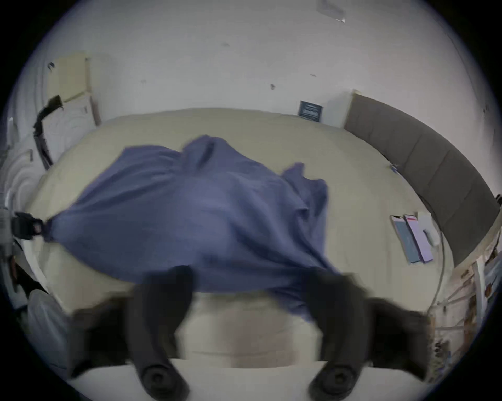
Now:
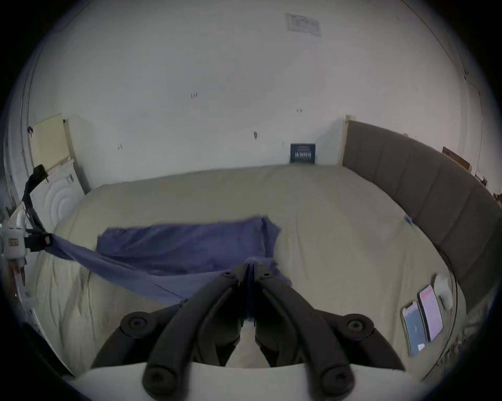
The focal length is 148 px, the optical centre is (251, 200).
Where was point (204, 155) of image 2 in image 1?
[223, 96]
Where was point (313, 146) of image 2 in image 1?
[320, 107]
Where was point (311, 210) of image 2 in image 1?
[313, 138]
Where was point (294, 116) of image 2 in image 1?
[307, 79]
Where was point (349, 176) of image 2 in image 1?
[347, 134]
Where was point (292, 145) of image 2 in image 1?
[301, 102]
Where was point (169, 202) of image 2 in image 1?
[192, 120]
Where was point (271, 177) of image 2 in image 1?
[281, 118]
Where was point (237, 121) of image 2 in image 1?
[259, 72]
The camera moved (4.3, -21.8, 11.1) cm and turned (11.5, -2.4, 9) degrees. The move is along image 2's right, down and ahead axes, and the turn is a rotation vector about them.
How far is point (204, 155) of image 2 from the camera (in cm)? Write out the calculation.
Match in image 1: (223, 96)
Lens distortion: too large to triangulate
Depth ≈ 87.2 cm
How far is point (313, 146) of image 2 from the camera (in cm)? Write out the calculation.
Match in image 1: (320, 107)
Lens distortion: too large to triangulate
Depth ≈ 88.1 cm
